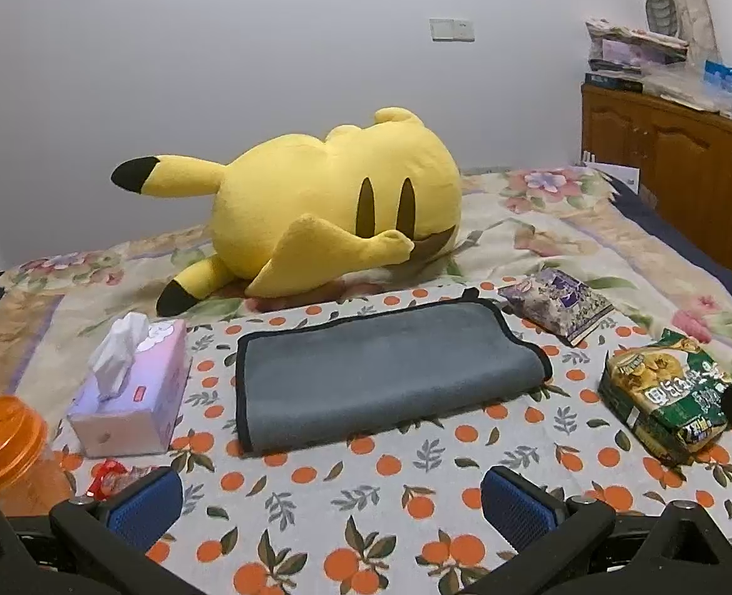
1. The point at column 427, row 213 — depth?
About 67.0 cm
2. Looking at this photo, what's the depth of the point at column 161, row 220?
About 163.0 cm
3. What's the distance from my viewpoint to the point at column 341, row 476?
About 35.1 cm
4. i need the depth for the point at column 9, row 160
About 134.4 cm
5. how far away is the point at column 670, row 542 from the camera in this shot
About 7.0 cm
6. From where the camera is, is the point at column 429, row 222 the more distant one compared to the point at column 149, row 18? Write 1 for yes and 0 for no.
0
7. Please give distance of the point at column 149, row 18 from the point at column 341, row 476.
About 163.7 cm
